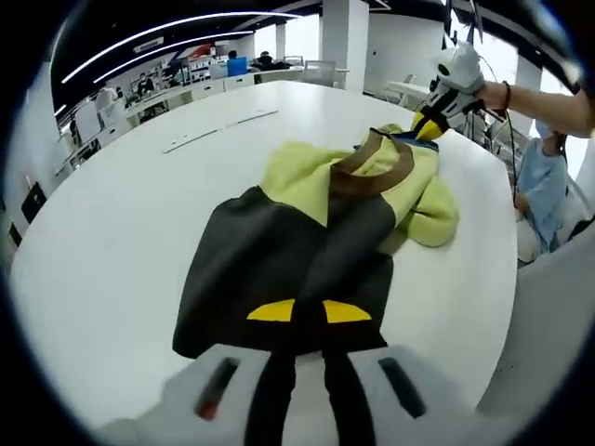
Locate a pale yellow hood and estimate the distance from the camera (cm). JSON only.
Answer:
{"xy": [307, 177], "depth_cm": 19.7}

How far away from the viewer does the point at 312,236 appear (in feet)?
0.51

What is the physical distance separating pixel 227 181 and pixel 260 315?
0.597 ft

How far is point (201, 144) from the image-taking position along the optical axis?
0.31 meters

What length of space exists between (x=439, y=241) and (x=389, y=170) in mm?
87

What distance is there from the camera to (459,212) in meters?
0.20

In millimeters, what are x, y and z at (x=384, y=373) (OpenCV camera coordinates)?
(26, 53, 47)

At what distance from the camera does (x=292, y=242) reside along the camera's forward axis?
150 mm

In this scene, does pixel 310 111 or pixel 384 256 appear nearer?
pixel 384 256

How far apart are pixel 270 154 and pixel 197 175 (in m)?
0.11

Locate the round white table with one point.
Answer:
[112,232]

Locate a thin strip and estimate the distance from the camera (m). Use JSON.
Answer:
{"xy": [200, 137], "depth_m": 0.343}

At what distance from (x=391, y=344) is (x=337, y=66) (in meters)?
4.81

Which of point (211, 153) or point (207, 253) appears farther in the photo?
point (211, 153)

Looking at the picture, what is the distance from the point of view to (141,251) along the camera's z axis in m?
0.15

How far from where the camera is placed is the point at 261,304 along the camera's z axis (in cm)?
11.8

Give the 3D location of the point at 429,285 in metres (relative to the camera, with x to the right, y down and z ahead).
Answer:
(0.103, 0.057, 0.134)

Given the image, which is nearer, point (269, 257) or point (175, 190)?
point (269, 257)

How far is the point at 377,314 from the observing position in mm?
116

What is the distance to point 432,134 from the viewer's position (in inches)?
9.90
